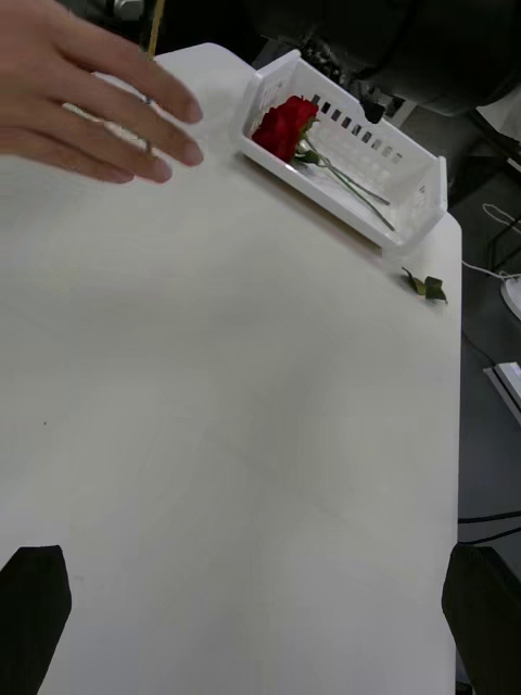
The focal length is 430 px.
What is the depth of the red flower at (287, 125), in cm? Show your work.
True size ≈ 6.6 cm
Edge pixels: (267, 113), (301, 134)
Size in pixels = √((301 − 267)² + (134 − 113)²) = 40 px
Distance from the camera = focal length × true size ÷ size in pixels = 430 × 6.6 ÷ 40 = 71.0 cm
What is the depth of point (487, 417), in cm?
198.6
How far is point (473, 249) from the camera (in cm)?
314.5
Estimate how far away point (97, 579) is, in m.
0.29
